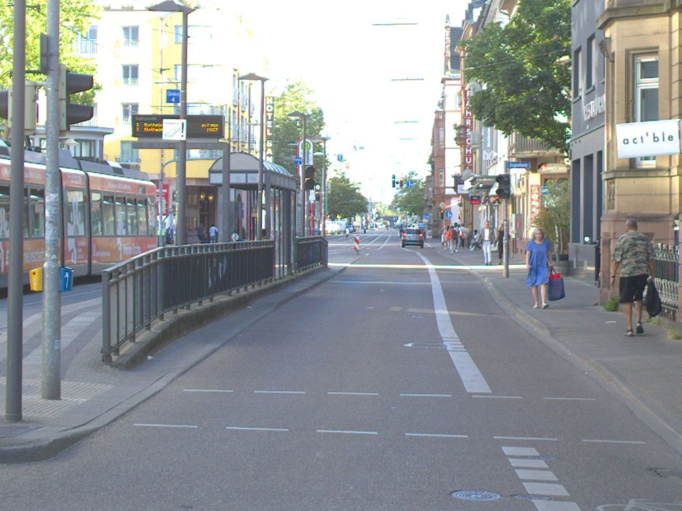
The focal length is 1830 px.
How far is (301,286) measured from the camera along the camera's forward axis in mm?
45555

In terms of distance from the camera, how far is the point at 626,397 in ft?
61.9

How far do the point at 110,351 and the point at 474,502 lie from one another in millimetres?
10135

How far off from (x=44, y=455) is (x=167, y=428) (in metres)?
2.37

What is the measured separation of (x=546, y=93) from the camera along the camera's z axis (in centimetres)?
6160

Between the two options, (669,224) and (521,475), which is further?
(669,224)

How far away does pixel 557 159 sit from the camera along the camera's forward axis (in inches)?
2664

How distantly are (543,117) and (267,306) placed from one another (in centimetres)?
2788

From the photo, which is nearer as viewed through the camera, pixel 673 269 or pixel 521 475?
pixel 521 475

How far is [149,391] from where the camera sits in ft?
55.9

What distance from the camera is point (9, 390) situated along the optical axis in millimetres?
15972

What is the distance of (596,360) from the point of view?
25.2 meters

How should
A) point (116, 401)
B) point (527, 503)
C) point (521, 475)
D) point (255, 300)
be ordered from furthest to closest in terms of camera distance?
1. point (255, 300)
2. point (116, 401)
3. point (521, 475)
4. point (527, 503)

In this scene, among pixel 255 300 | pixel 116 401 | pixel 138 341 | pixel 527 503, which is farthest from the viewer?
pixel 255 300

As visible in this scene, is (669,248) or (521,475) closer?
(521,475)

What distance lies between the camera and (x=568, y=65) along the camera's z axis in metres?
61.9

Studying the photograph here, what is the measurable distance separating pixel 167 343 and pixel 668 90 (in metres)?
17.2

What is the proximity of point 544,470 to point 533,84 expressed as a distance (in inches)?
1988

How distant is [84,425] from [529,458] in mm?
3125

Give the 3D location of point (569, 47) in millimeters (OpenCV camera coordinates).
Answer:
(7760, -6996, 61896)

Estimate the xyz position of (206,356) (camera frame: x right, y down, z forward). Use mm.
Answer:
(-1638, 1224, 22417)

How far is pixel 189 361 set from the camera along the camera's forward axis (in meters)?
21.6

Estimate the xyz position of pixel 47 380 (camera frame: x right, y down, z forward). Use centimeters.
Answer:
(-275, 116, 1729)
